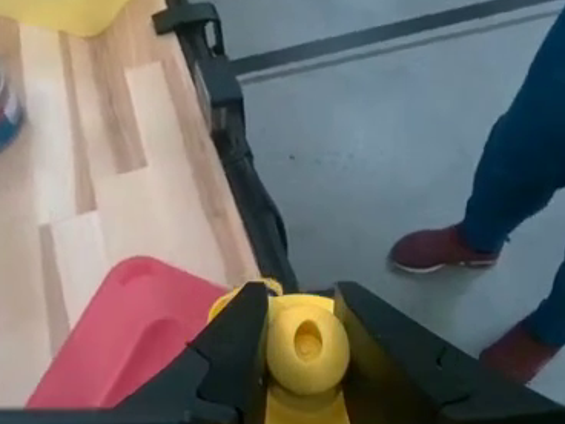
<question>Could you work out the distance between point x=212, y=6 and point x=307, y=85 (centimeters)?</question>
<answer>110.9</answer>
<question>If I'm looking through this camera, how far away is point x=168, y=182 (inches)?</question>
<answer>15.0</answer>
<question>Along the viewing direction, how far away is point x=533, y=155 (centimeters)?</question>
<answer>79.3</answer>
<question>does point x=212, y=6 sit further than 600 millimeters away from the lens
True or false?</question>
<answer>False.</answer>
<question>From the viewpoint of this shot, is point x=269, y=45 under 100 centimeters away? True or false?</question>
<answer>False.</answer>
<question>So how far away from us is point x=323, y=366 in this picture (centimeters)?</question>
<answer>8.9</answer>
